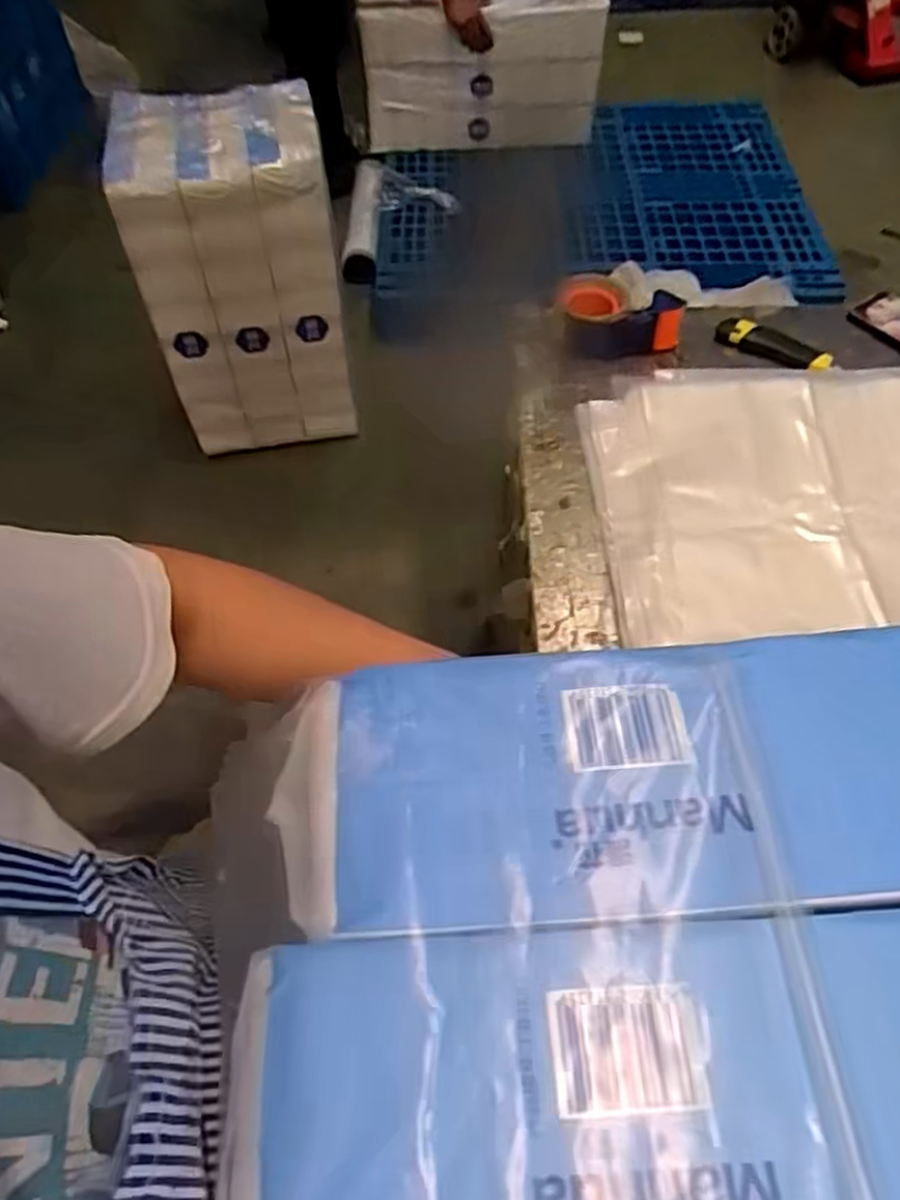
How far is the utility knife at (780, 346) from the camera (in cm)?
96.9
